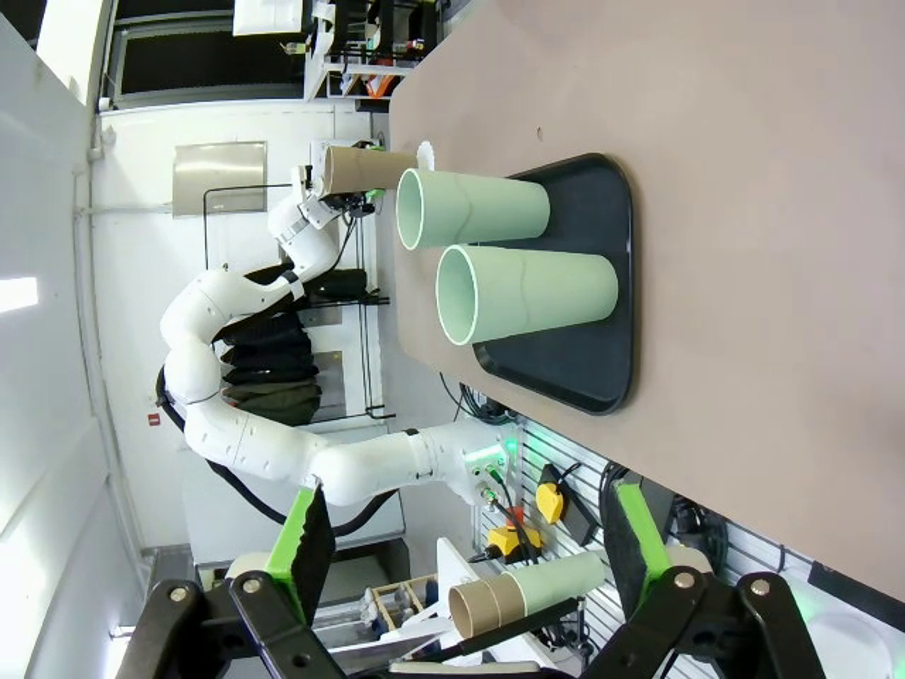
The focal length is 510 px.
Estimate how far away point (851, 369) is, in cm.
26.4
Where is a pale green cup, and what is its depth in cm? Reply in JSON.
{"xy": [498, 293], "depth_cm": 41.1}
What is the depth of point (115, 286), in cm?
357.0
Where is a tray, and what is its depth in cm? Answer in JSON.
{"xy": [580, 367], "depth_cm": 54.8}
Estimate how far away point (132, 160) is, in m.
3.43
